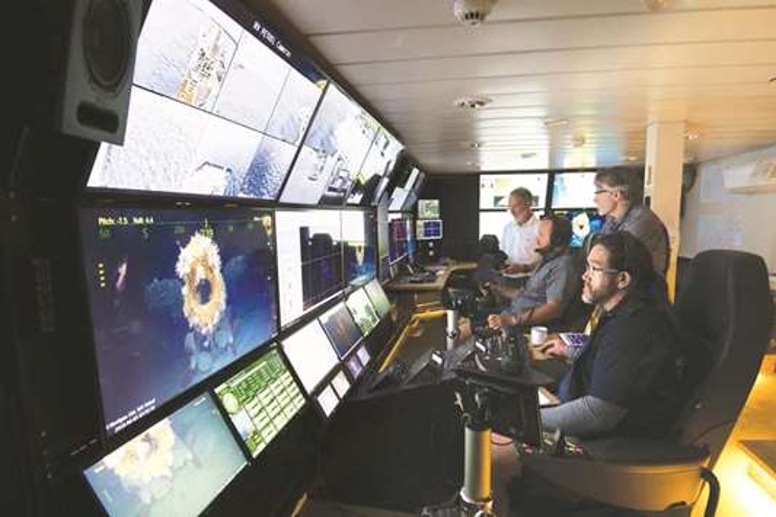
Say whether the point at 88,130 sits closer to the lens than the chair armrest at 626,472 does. Yep
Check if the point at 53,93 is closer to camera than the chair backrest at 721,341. Yep
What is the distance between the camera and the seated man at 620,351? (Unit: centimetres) 187.0 cm
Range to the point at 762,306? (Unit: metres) 1.770 m
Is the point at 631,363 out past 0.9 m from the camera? Yep
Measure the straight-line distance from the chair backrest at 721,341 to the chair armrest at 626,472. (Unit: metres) 0.589 m
